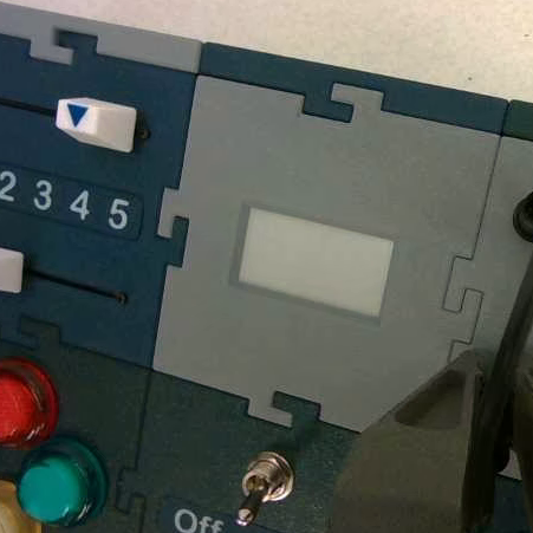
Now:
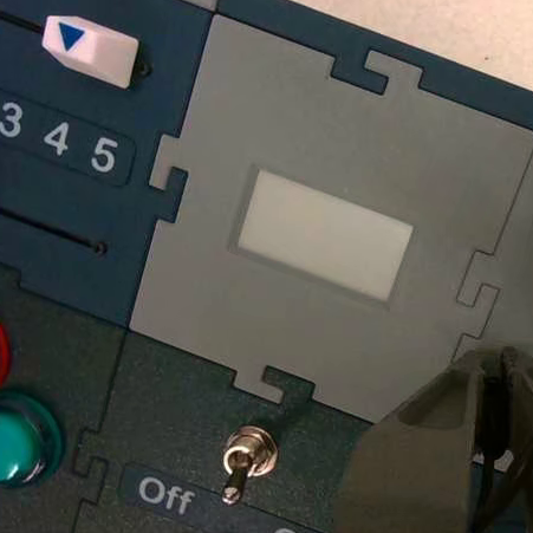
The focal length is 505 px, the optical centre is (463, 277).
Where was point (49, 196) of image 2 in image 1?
[77, 257]
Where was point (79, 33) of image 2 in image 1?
[84, 110]
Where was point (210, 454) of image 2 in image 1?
[233, 482]
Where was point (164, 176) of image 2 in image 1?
[169, 226]
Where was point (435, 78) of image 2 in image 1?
[396, 99]
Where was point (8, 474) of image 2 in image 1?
[63, 515]
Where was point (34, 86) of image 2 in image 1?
[58, 163]
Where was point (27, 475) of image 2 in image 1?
[78, 515]
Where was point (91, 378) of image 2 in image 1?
[125, 419]
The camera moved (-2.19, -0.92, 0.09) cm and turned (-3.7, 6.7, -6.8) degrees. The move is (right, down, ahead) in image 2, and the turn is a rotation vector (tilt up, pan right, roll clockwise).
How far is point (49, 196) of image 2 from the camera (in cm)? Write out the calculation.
Match in image 1: (77, 257)
Lens distortion: too large to triangulate
Depth by eye: about 14.7 cm
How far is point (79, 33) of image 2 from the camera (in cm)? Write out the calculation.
Match in image 1: (84, 110)
Lens distortion: small
Corrected for the turn = (84, 110) rotated by (3.7, -6.7, 6.8) degrees = (-2, 0)
Shift in x = -2 - 79 = -81 px
Pixels from centre = -2 - 463 = -465 px
Depth = (focal length * move right - pixels from centre * move ahead) / shift = (505 * (-2.19) - (-465) * 0.09) / (-81) = (-1105.95 - (-41.85)) / (-81) = -1064.1 / (-81) = 13.1 cm
